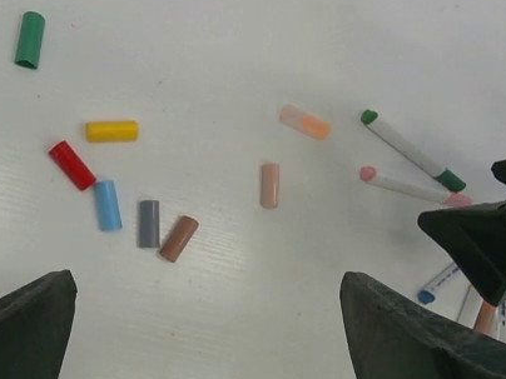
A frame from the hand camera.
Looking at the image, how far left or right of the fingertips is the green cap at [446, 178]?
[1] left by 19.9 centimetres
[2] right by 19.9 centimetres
[2] right by 19.9 centimetres
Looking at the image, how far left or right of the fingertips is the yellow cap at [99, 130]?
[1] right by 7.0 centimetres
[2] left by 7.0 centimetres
[2] left by 7.0 centimetres
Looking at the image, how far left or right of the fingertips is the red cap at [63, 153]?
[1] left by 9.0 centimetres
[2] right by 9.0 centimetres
[1] left by 9.0 centimetres
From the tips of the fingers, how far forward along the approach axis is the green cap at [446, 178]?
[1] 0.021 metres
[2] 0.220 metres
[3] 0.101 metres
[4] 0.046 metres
[2] 0.220 metres
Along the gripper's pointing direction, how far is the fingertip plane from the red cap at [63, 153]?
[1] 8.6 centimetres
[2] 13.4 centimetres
[2] 13.4 centimetres
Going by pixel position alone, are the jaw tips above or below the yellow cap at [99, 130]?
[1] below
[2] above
[1] below
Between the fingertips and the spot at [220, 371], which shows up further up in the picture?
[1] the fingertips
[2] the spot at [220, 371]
[1] the fingertips
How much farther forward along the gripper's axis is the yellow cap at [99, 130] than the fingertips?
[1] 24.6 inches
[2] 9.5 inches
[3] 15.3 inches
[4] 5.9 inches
[4] 5.9 inches
